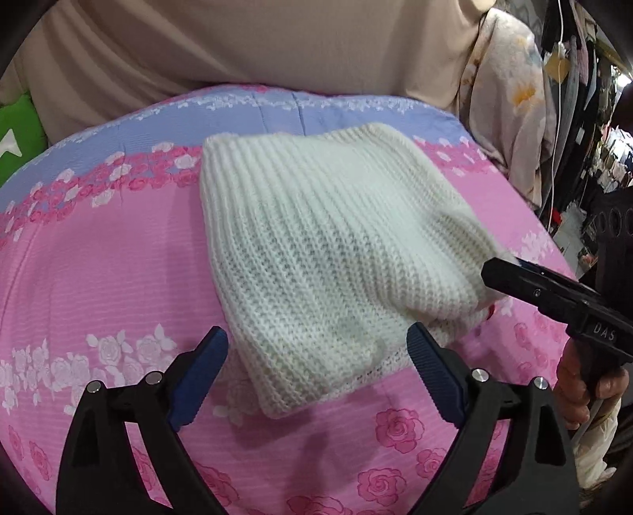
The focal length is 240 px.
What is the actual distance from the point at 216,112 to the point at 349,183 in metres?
0.341

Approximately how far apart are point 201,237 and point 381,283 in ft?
0.532

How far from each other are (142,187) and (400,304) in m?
0.302

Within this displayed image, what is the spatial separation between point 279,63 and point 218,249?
0.505m

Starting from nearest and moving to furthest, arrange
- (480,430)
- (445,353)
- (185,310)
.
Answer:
(480,430), (445,353), (185,310)

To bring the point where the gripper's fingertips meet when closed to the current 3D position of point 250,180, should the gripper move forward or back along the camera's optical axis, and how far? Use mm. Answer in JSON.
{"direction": "forward", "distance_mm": 34}

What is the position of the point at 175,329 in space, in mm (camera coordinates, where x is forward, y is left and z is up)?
(152, 102, -51)

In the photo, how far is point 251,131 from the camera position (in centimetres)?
34.0

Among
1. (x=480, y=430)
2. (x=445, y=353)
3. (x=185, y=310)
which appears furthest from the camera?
(x=185, y=310)

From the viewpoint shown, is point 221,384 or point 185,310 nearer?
point 221,384

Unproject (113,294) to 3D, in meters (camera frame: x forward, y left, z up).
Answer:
(0.152, 0.171, -0.031)

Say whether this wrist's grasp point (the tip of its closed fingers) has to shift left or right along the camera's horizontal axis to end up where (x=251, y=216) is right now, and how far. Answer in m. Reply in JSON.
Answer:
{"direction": "left", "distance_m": 0.040}

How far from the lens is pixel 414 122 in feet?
1.572

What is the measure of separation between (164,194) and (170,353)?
0.593 feet

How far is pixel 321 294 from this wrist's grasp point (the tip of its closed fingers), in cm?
1.6

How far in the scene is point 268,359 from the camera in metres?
0.114

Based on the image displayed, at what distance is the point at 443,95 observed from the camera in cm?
54.0

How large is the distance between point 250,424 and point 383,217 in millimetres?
164

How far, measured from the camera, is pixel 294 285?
135mm

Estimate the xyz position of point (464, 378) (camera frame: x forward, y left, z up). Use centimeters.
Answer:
(6.5, -5.1, -4.1)

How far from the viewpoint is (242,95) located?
0.409 meters

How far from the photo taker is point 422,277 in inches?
5.49

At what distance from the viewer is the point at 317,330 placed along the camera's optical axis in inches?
5.01

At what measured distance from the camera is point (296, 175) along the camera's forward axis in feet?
0.555

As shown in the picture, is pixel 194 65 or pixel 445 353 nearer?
pixel 445 353

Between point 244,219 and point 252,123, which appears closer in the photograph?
point 244,219

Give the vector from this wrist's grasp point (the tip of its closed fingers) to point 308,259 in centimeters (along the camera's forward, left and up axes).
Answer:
(1.0, 0.4, 3.4)
